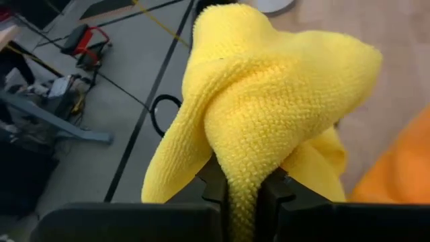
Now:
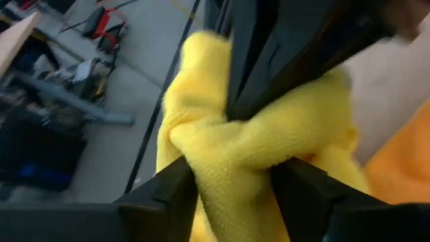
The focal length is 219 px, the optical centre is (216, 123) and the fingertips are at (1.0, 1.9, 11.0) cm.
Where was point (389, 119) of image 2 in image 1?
[373, 145]
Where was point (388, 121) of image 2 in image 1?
[372, 146]
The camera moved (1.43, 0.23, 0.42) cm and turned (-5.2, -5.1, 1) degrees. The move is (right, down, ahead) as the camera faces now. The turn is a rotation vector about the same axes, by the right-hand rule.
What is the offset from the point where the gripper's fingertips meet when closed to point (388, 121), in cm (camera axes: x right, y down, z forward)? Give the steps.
In image 1: (372, 146)
Lens distortion: small, but the shift is too small to rely on once the turn is undone
Depth by eye ≈ 19.7 cm
Right of the camera ≈ 15.7 cm
Down from the camera ≈ -0.2 cm
From the fingertips = (right, down, depth) − fingertips = (15.7, -0.2, 19.7) − (1.0, 1.9, 11.0) = (14.7, -2.1, 8.7) cm
Between the fingers? no
